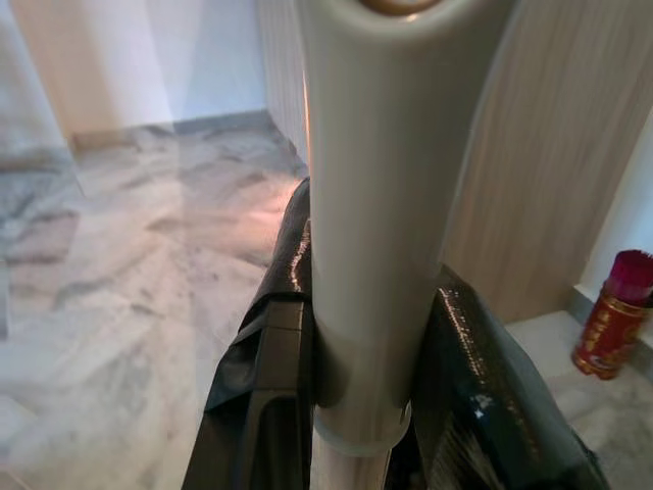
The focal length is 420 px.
Measured from the camera, the spot at pixel column 440, row 314 is 6.8cm away.
The spot at pixel column 154, row 441 appears at a camera distance of 86.4cm.
The distance from the camera to the spot at pixel column 550, row 119 is 79.5cm.
The estimated depth of the spot at pixel column 520, row 166 from the camera is 82.5cm.
In camera coordinates, the spot at pixel column 638, row 296 has a depth of 83.4cm.
